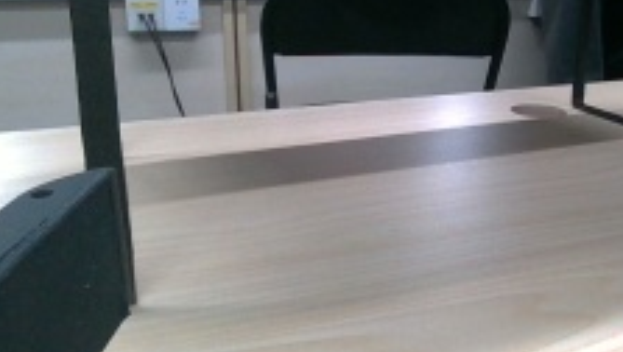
Input: Determine the distance from pixel (152, 277) to pixel (579, 272). (in cm) Tell me briefly.
Output: approx 18.7 centimetres
Input: How far from the camera would you say pixel (336, 160) is (cm)? Tell me briefly.
Output: Approximately 41.7 centimetres.
Input: Of pixel (104, 85) and pixel (15, 9), which has the smaller depth? Answer in a sentence.
Output: Pixel (104, 85) is in front.
Input: How far is pixel (152, 277) from me, looking through this camera (cm)? Tell me briefly.
Output: Roughly 27.2 centimetres.
Input: From this vantage point, how far off is pixel (328, 328) (cm)? Tell me briefly.
Output: Close to 22.9 centimetres.
Input: So how far away from us is pixel (325, 305) in this picture (cm)? Tell me briefly.
Output: Looks like 24.5 centimetres.
Input: How far is pixel (579, 272) from me, looking through this camera (cm)? Tell me briefly.
Output: Approximately 26.2 centimetres.
